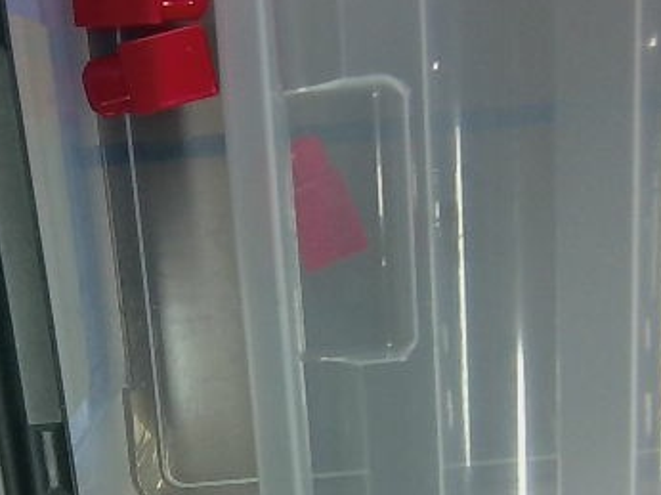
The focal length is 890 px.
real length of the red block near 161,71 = 5.7cm.
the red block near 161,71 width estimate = 3.1cm.
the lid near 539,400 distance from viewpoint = 46.0cm.
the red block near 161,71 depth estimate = 38.3cm.
